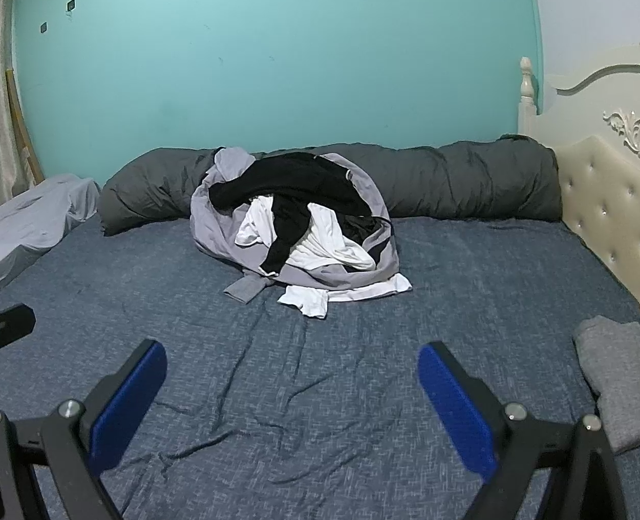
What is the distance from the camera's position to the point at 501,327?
560 mm

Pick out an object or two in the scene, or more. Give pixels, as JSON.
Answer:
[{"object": "cream tufted headboard", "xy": [637, 221]}]

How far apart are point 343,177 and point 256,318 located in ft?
1.540

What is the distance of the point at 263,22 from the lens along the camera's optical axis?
3.203ft

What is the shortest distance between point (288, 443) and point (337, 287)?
366 mm

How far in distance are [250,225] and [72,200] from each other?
0.993 metres

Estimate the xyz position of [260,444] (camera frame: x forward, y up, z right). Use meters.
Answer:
(0.411, -0.280, -0.084)

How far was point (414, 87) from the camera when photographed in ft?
3.498

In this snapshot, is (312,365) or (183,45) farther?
(183,45)

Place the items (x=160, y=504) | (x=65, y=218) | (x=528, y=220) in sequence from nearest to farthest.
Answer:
(x=160, y=504) < (x=528, y=220) < (x=65, y=218)

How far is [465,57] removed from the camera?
95.7 cm

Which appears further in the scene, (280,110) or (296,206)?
(280,110)

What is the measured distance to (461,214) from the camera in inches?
36.52

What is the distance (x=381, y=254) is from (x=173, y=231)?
699mm

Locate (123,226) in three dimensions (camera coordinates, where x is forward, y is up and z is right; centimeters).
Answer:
(101.0, 12.5, -73.1)

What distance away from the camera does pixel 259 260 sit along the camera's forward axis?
76.9 cm

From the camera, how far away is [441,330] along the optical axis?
0.584m

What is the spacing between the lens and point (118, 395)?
0.237 feet
